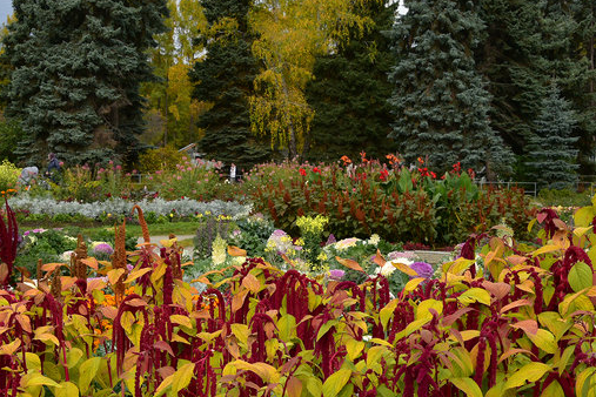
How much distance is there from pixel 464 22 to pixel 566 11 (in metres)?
8.00

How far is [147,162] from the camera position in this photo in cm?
2495

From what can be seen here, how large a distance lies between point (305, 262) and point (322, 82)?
2294 centimetres

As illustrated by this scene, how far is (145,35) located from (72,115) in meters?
3.84

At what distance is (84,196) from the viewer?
15.1 meters

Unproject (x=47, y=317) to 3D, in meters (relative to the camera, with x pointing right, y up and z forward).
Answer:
(-0.72, -0.34, 2.14)

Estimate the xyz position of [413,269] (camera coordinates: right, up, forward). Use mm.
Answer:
(513, -320, 3427)

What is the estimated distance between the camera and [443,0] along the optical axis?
23.8 m

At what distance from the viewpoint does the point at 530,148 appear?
25630 millimetres

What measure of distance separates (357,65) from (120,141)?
29.2 feet

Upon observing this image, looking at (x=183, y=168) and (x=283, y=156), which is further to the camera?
(x=283, y=156)

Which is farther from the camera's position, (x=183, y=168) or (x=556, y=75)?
(x=556, y=75)

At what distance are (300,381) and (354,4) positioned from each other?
87.0 feet

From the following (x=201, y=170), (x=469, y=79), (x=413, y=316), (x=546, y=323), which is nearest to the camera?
(x=546, y=323)

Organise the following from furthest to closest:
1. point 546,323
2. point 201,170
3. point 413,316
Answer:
point 201,170 > point 413,316 > point 546,323

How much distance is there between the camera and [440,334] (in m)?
1.55

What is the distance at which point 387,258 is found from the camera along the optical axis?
4.33 m

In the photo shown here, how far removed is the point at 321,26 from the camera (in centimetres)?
2650

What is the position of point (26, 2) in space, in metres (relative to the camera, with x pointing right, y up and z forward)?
(-8.61, 6.19, 23.86)

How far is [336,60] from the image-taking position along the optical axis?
26727mm

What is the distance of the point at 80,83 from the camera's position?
2201 centimetres

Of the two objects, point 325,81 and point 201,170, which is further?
point 325,81

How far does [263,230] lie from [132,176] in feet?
44.6
